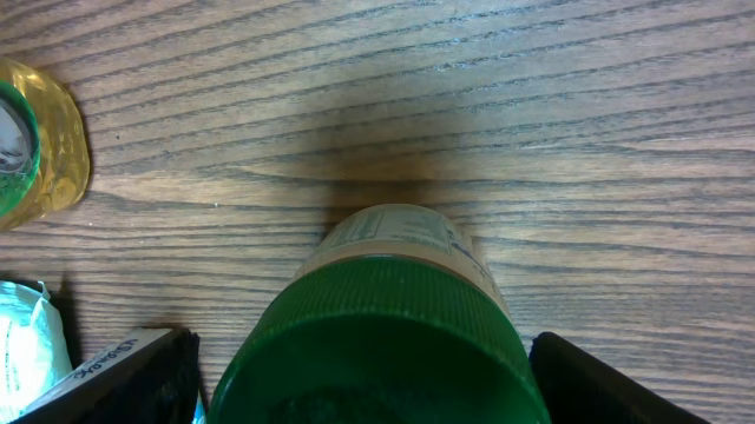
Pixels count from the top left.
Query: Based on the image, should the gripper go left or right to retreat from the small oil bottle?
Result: right
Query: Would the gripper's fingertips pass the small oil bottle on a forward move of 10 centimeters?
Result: yes
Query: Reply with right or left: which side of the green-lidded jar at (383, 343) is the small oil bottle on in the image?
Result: left
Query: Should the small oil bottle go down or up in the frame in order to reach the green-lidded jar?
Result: down
